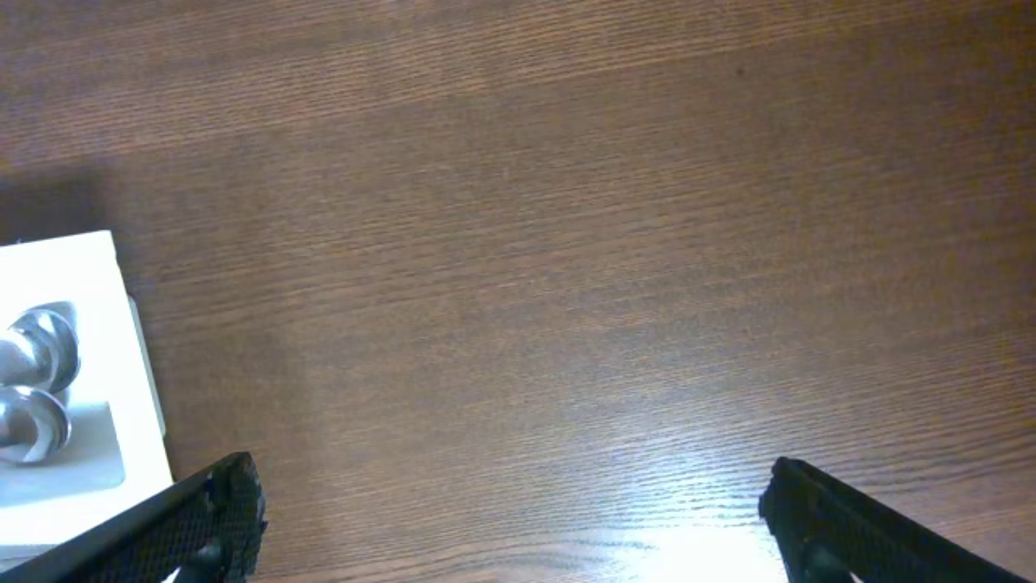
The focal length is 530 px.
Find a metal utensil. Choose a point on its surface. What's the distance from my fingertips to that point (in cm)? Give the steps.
Where the fingertips would meet: pixel (512, 482), depth ≈ 9.5 cm
Metal utensil: pixel (34, 418), depth ≈ 24.8 cm
Ahead = object depth − fingertip depth = 24.8 − 9.5 = 15.3 cm
Right of the fingertips ≈ -22.8 cm
Down from the fingertips ≈ 2.7 cm
Straight-line distance = √(ahead² + right² + down²) = √(15.3² + (-22.8)² + 2.7²) = 27.6 cm
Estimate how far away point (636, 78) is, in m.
0.291
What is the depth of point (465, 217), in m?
0.290
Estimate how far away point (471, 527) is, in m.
0.297
